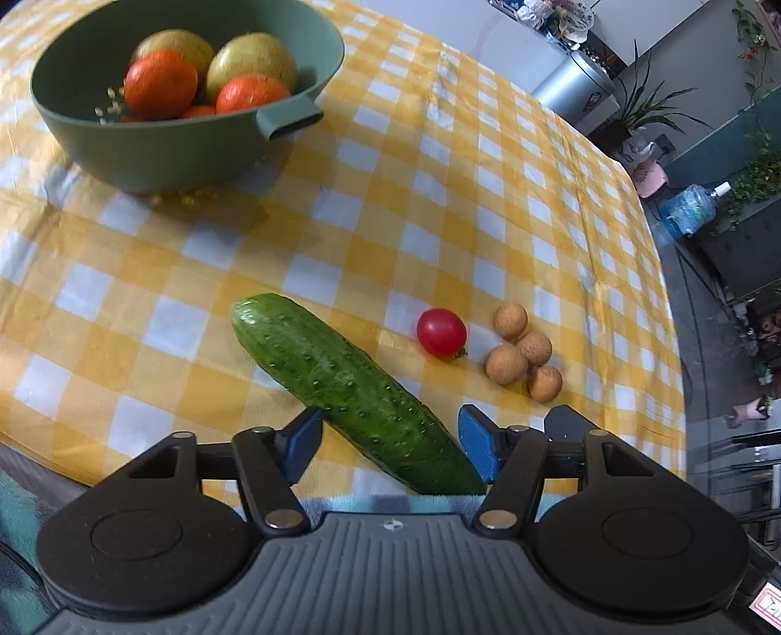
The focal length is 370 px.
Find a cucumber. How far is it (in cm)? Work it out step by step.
Pixel: (329, 373)
Edges: (334, 427), (382, 370)
Size in the image = sqrt((382 - 334)**2 + (427 - 370)**2) = 75 px
Actual size ~ 3.2 cm
Distance = focal length * actual size / size in the image = 370 * 3.2 / 75 = 15.8 cm
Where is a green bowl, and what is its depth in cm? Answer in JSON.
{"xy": [177, 155], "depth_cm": 13.3}
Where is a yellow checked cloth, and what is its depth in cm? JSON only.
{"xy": [435, 186], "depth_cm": 28.0}
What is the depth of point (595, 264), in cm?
36.3
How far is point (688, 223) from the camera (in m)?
1.73
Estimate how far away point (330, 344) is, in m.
0.15
